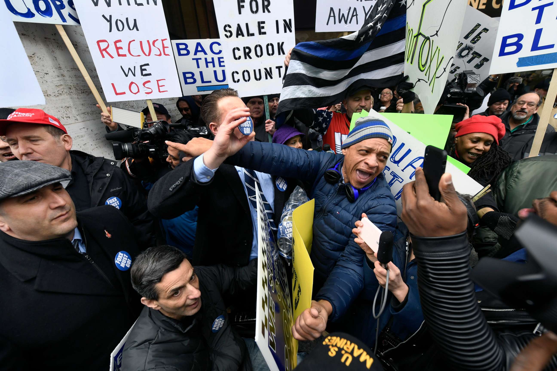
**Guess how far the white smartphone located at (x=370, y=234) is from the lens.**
about 84.5 cm

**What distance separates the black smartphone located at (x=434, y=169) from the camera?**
about 59.7 cm

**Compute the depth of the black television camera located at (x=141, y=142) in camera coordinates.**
about 134.0 cm

